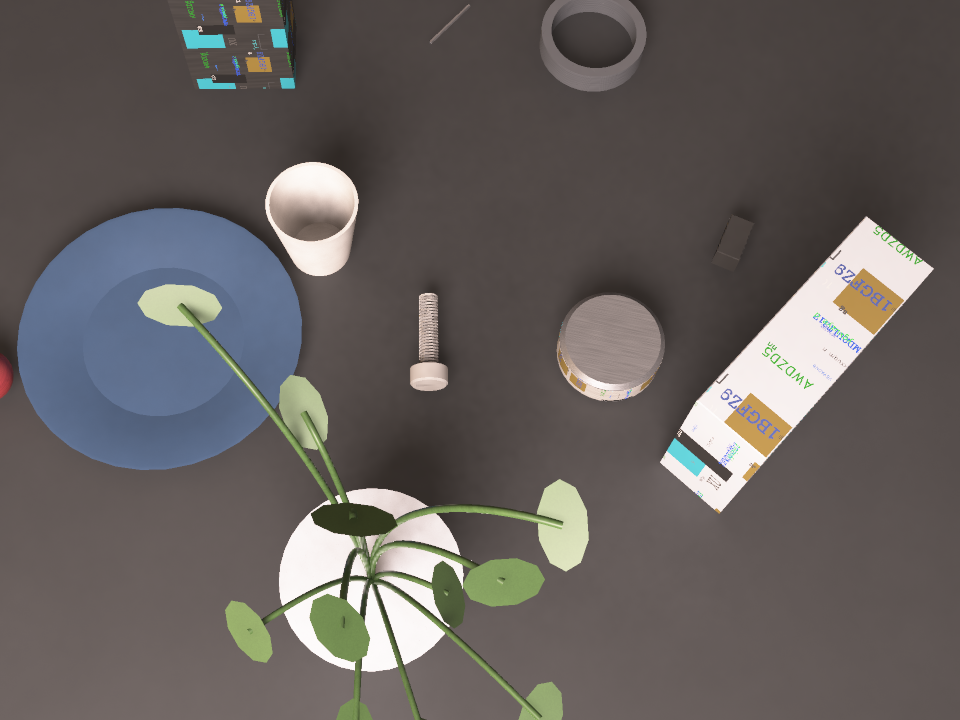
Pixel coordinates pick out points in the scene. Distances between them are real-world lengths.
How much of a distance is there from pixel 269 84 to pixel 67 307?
26.4 cm

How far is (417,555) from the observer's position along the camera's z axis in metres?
0.89

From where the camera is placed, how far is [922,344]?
1086mm

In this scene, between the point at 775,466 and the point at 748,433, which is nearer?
the point at 748,433

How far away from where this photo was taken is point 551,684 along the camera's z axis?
75.8 cm

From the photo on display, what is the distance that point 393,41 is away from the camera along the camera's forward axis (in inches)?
46.15

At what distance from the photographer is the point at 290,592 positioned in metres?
0.88

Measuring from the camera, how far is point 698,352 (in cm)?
107.6

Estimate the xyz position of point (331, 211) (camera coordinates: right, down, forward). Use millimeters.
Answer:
(-124, -124, 1084)

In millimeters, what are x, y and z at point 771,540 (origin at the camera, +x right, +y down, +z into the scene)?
(229, 142, 1023)

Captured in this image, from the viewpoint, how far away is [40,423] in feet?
3.40

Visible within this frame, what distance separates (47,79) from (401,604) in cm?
59.0

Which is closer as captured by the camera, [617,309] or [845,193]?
[617,309]

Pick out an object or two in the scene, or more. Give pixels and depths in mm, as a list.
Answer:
- bolt (428, 343): 1047 mm

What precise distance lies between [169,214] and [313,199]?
0.12m

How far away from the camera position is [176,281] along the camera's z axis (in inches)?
42.44

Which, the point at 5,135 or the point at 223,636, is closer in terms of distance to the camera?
the point at 223,636

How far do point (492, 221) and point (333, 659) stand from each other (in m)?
0.42
